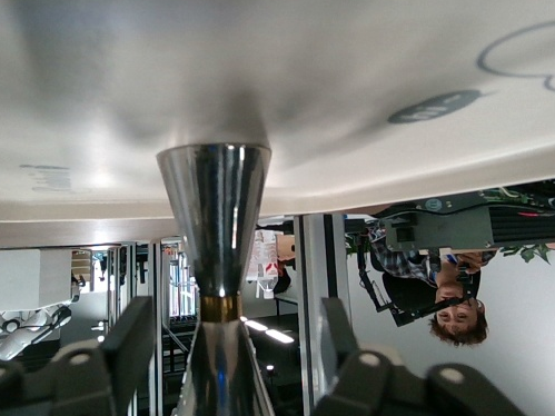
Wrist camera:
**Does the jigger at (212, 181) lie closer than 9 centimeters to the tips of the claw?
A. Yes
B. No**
A

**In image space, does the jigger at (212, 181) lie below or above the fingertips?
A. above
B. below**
A

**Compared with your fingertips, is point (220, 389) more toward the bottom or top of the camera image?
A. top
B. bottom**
B

